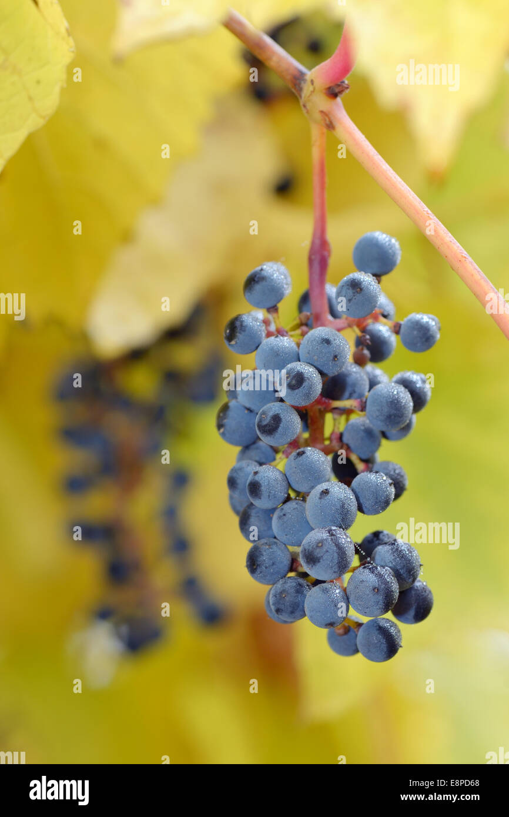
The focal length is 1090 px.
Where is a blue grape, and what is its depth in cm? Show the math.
Pixel: (327, 552)
Opposite edges: (302, 565), (351, 540)
Size in the image = sqrt((351 - 302)**2 + (565 - 540)**2) = 55 px
True size ~ 1.2 cm
Depth = focal length * true size / size in the image = 1090 * 1.2 / 55 = 23.8 cm
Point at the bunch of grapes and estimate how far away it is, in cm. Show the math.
Pixel: (328, 451)
Opposite edges: (337, 653), (357, 242)
Size in the image = sqrt((357 - 337)**2 + (653 - 242)**2) = 411 px
True size ~ 9.6 cm
Depth = focal length * true size / size in the image = 1090 * 9.6 / 411 = 25.5 cm
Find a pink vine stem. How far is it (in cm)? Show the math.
Pixel: (320, 228)
Opposite edges: (318, 124), (320, 325)
Size in the image = sqrt((320 - 318)**2 + (325 - 124)**2) = 201 px
True size ~ 4.8 cm
Depth = focal length * true size / size in the image = 1090 * 4.8 / 201 = 26.0 cm
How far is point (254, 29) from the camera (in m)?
0.252
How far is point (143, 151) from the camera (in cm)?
36.8
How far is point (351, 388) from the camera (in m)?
0.259
